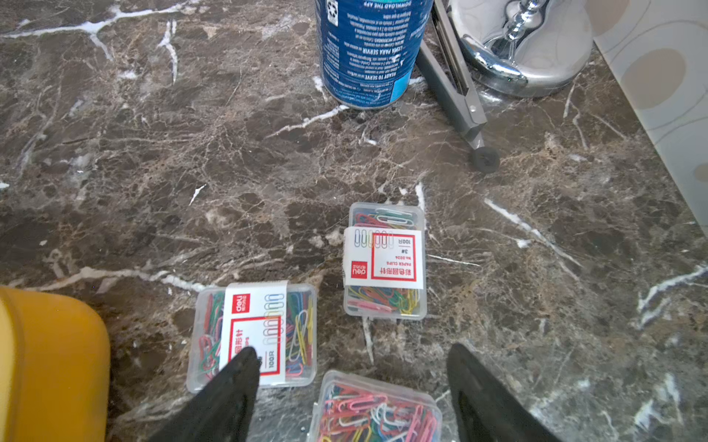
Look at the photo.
What's the camera's distance to the blue can at pixel 368,50? (Unit: centimeters) No need to be exact. Reply in plain English. -> It's roughly 17 cm from the lens.
What's the camera's distance to the spot at 374,28? (Unit: centimeters) No need to be exact. Reply in plain English. -> It's roughly 16 cm from the lens.
What's the camera's distance to the spot at 550,266? (Unit: centimeters) No need to be exact. Reply in plain English. -> It's roughly 19 cm from the lens.
